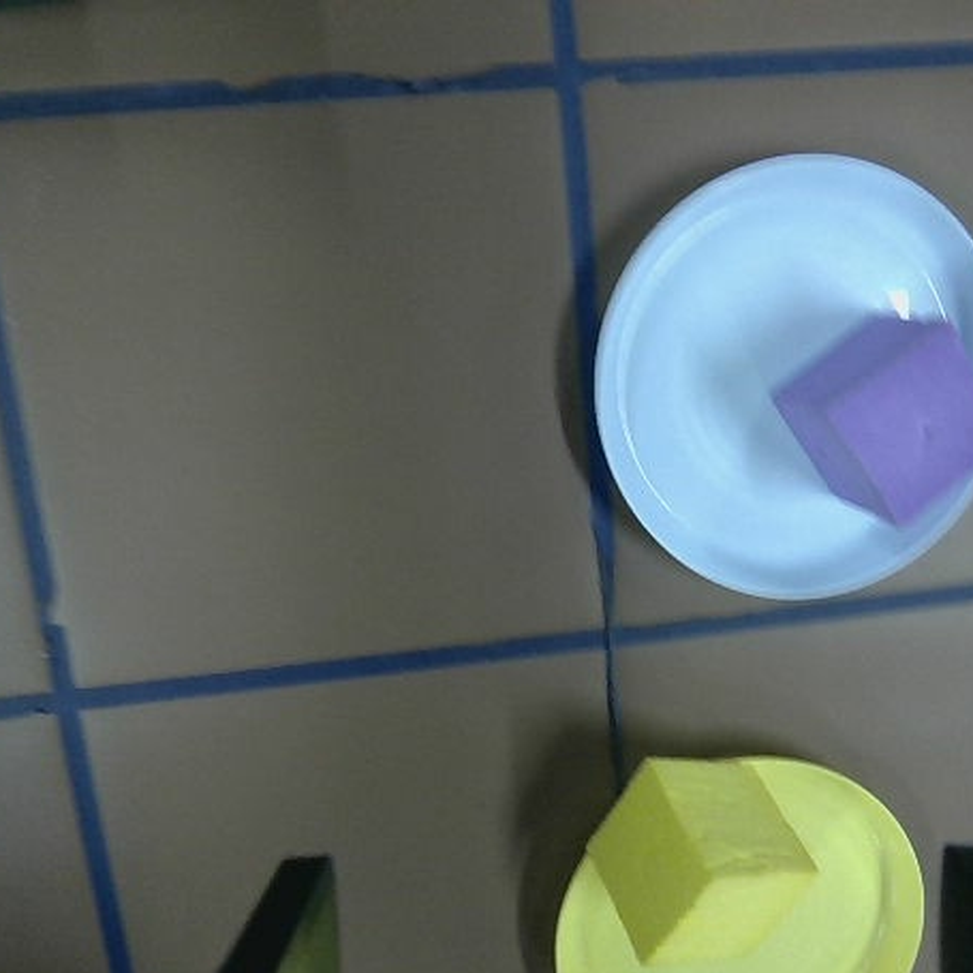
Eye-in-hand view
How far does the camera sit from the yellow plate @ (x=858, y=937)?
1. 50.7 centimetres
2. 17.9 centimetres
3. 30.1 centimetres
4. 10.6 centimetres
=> 1. 50.7 centimetres
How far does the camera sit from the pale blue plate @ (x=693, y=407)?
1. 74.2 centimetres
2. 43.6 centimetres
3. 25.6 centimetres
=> 2. 43.6 centimetres
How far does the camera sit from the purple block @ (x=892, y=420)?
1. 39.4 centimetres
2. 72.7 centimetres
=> 1. 39.4 centimetres
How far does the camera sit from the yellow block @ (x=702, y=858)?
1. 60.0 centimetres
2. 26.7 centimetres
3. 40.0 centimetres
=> 3. 40.0 centimetres
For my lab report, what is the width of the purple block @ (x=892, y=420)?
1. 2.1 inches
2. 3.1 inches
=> 2. 3.1 inches
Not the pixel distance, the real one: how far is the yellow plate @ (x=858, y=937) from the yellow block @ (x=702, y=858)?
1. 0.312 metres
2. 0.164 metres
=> 2. 0.164 metres
